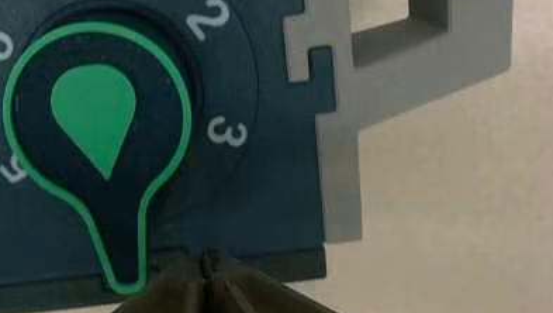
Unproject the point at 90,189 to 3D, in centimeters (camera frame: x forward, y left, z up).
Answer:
(13.1, 4.2, -0.8)

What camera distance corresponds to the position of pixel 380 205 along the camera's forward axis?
0.872 feet

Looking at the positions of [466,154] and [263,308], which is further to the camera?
[466,154]

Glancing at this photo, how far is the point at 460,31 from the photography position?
15.1cm

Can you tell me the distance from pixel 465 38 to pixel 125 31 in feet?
0.265

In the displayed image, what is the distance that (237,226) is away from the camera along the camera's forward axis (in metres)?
0.162

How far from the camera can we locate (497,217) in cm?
27.4

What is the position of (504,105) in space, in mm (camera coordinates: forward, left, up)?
(257, -88, 20)

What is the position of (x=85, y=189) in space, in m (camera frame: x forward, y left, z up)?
(0.131, 0.043, -0.008)

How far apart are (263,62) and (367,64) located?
2.5cm

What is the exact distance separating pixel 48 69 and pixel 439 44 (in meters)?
0.091

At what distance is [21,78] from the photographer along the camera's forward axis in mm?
121

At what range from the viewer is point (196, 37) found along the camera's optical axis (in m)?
0.143

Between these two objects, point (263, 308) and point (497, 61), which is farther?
point (497, 61)

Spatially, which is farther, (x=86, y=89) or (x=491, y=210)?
(x=491, y=210)

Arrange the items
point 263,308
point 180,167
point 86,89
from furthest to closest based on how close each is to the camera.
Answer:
point 180,167
point 86,89
point 263,308

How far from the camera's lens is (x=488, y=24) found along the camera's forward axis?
0.497 feet

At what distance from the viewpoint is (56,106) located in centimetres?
12.3

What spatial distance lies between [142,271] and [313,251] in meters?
0.049

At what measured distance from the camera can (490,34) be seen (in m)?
0.152

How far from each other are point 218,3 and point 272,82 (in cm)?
2.3

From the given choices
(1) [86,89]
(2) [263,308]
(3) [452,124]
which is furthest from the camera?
(3) [452,124]

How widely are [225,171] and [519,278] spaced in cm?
18.4
